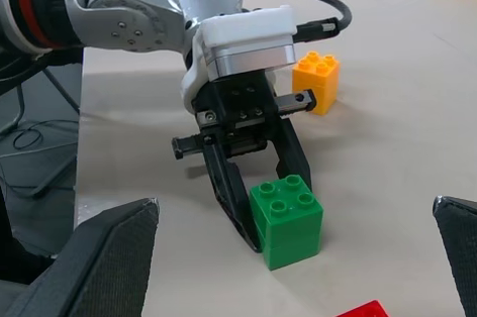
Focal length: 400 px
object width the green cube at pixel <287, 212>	4cm.
